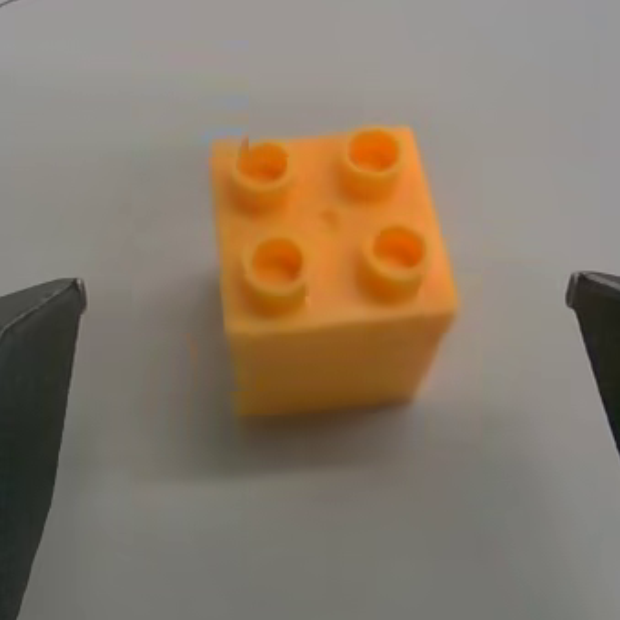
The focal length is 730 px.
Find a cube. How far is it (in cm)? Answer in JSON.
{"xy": [335, 273], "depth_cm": 9.9}
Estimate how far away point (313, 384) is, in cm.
11.1
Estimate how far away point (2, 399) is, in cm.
6.9
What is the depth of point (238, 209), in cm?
10.5
